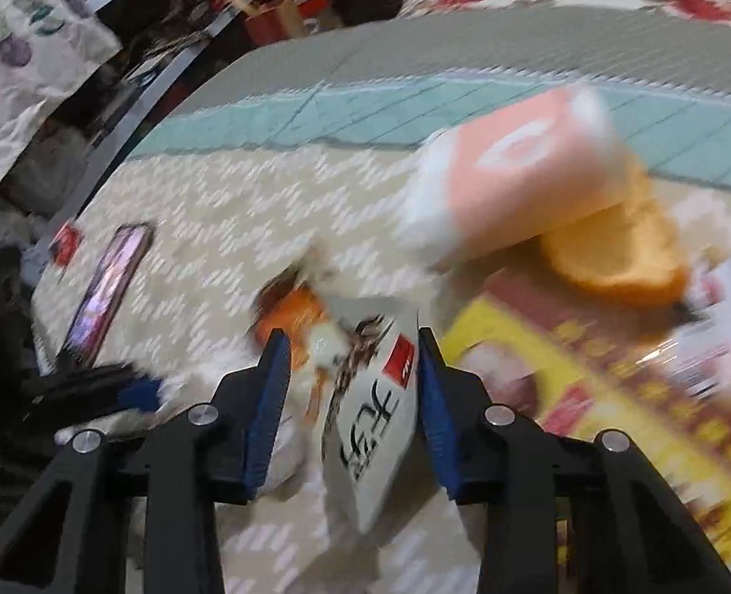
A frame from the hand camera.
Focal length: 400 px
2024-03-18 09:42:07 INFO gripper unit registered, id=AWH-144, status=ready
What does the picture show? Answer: Two dark gripper jaws are around a white packet with black writing and a red patch, on a patterned cloth with a phone, an orange peel, a pink and white cylinder and a yellow packet nearby.
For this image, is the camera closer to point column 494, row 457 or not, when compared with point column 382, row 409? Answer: Yes.
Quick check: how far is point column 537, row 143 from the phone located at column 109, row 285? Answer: 35.0 centimetres.
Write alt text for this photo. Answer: A gripper reaches for a small white packet on a cluttered, patterned cloth.
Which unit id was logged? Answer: The logged unit id is AWH-144.
